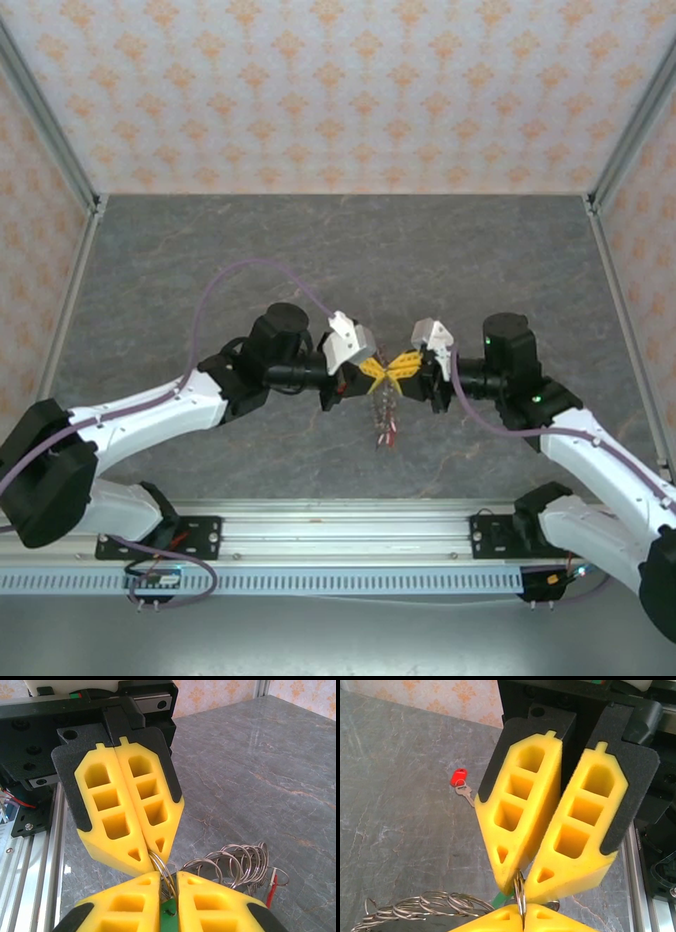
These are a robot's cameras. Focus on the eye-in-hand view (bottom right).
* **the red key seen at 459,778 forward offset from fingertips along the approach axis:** 0.341 meters
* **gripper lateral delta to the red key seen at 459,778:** Left 0.110 meters
